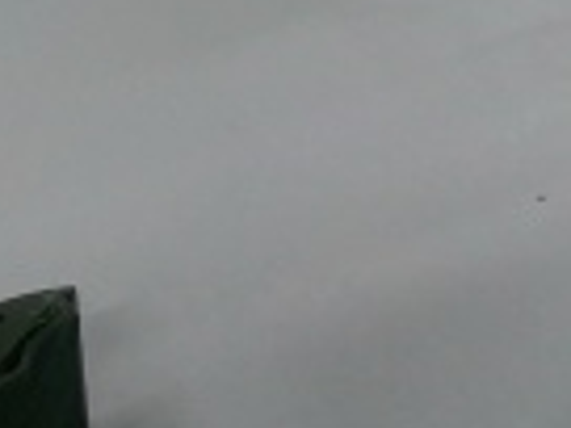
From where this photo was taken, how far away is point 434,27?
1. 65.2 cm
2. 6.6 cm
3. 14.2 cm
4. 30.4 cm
3
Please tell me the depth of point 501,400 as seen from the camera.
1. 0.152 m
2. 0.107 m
2
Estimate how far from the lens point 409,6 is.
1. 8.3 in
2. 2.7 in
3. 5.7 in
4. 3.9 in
3
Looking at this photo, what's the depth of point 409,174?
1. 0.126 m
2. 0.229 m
1
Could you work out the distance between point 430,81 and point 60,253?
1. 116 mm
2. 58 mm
2
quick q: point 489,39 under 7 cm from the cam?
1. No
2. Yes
1
